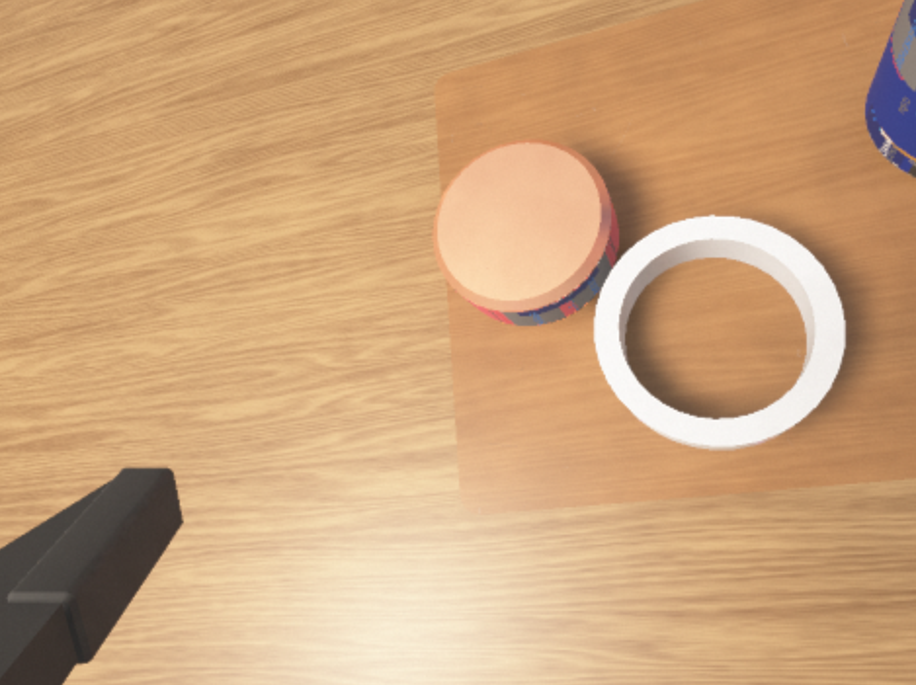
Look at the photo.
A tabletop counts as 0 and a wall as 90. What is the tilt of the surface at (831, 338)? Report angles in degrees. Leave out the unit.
0

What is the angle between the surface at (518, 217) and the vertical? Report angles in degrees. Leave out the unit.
90

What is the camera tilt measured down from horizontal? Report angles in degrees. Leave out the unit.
66

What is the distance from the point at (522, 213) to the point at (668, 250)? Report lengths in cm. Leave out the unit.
7

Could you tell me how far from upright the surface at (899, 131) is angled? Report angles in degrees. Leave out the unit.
0

